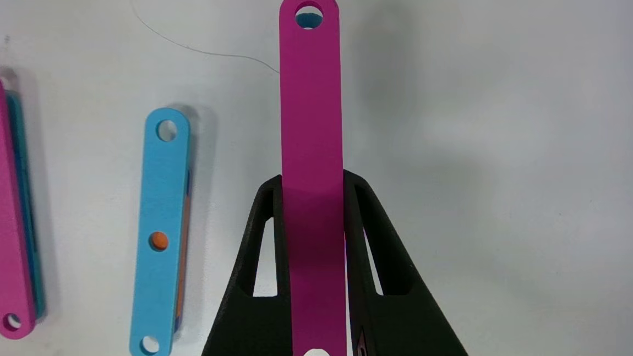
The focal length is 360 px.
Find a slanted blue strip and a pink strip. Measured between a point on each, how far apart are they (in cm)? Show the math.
Slanted blue strip: pixel (164, 163), depth ≈ 15.7 cm
Pink strip: pixel (311, 101), depth ≈ 12.0 cm
Offset in the image plane ≈ 6.4 cm
Depth offset = 15.7 − 12.0 = 3.7 cm
Straight-line distance = √(offset in the image plane² + depth offset²) = √(6.4² + 3.7²) = 7.4 cm
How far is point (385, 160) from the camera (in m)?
0.16
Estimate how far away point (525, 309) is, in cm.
16.1
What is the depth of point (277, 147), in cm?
16.4
